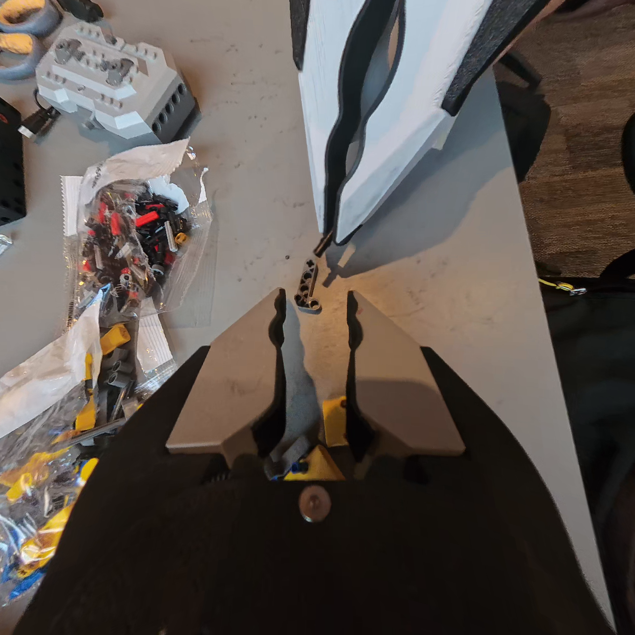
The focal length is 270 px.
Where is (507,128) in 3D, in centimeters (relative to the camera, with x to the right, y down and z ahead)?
(32.5, -32.4, 45.6)

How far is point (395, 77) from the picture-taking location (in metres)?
0.088

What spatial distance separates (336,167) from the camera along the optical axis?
118 millimetres

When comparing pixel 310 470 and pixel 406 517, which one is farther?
pixel 310 470

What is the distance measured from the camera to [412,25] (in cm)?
8.1

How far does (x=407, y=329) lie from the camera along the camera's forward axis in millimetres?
155

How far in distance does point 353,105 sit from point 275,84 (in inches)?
5.36

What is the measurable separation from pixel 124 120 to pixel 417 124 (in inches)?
7.36

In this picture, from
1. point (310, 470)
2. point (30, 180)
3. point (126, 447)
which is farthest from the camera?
point (30, 180)

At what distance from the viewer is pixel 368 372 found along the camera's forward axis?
8.3 cm

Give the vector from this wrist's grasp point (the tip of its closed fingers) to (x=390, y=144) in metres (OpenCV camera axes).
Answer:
(0.027, -0.048, -0.055)

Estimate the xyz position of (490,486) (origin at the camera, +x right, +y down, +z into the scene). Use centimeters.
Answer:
(3.6, 3.5, 5.6)

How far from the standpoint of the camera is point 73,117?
7.76 inches

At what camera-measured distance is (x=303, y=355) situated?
16.0 centimetres

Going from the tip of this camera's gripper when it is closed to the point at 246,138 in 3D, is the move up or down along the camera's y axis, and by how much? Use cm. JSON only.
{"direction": "up", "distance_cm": 11.5}

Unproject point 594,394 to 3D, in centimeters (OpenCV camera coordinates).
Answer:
(20.7, 5.8, 19.9)

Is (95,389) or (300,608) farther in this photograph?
(95,389)

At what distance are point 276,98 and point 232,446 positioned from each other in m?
0.234

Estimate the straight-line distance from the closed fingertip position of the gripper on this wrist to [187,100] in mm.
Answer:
170

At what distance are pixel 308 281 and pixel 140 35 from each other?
269 millimetres

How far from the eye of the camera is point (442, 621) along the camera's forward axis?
0.038m

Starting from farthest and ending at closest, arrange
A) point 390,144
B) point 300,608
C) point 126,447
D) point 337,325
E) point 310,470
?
point 337,325, point 310,470, point 390,144, point 126,447, point 300,608

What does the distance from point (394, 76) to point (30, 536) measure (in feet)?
0.852

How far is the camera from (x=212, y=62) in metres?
0.211

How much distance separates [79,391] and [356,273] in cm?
17.1

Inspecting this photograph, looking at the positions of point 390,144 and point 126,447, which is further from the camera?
point 390,144

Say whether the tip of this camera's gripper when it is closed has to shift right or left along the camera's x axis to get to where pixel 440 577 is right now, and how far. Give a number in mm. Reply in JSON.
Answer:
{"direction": "right", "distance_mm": 19}
